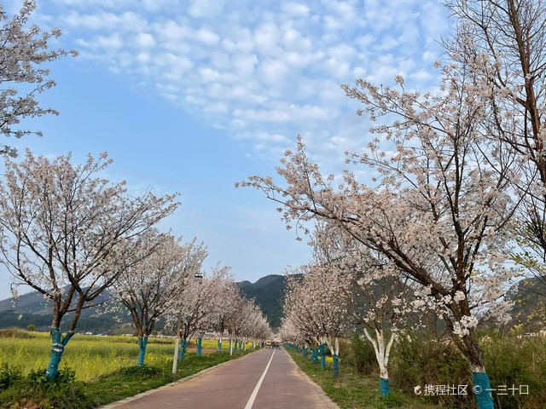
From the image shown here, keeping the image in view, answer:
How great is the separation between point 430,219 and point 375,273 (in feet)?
4.49

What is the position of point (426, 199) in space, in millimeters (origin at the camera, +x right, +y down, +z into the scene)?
(2850, -87, 6277)

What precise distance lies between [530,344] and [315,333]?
687 inches

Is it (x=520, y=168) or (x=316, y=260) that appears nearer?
(x=520, y=168)

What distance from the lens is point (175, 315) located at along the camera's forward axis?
21328mm

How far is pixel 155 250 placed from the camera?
41.3ft

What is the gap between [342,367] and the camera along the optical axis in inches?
1005

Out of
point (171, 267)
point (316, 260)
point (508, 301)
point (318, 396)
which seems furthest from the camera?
point (316, 260)

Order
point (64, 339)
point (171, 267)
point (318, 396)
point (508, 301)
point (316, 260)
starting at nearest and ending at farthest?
point (508, 301), point (64, 339), point (318, 396), point (171, 267), point (316, 260)

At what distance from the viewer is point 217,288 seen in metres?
33.0

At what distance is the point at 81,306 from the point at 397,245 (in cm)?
911

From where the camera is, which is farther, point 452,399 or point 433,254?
point 452,399

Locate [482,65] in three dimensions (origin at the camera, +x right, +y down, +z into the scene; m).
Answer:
(3.53, -2.35, 5.72)

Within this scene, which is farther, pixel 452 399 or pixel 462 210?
pixel 452 399

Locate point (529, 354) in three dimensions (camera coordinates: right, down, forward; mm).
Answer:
(6866, 4010, 9086)

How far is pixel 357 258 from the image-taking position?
6.95 meters

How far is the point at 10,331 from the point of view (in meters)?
46.5

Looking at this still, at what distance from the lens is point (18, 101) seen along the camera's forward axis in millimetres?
5012

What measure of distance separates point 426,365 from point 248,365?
19558mm

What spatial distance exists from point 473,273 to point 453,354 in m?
6.96

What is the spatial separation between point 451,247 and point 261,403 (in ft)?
27.6

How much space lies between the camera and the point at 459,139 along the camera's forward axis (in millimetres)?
5535

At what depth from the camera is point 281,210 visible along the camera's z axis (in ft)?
21.8
